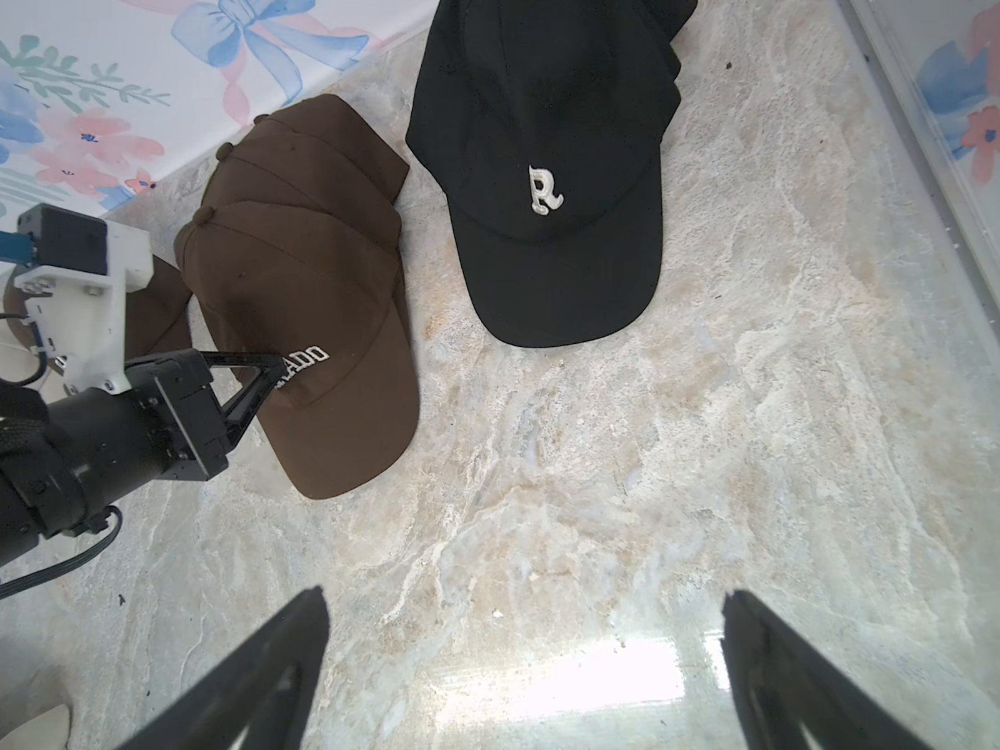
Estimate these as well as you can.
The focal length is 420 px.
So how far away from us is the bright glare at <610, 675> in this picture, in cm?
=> about 31.6 cm
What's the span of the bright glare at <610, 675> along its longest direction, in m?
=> about 0.191 m
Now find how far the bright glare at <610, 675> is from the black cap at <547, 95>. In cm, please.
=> about 38.1 cm
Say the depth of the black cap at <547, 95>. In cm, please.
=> about 26.3 cm
